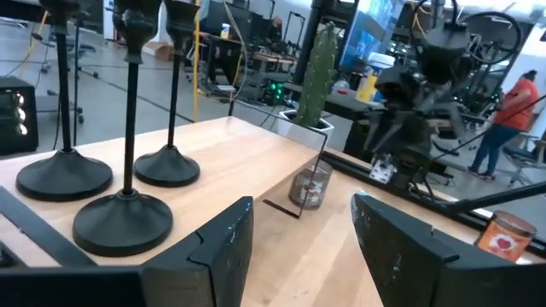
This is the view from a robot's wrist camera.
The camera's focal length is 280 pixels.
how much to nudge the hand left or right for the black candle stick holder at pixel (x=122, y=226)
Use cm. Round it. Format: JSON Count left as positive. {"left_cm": 12}
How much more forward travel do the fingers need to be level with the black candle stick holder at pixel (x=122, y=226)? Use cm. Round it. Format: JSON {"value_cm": 7}
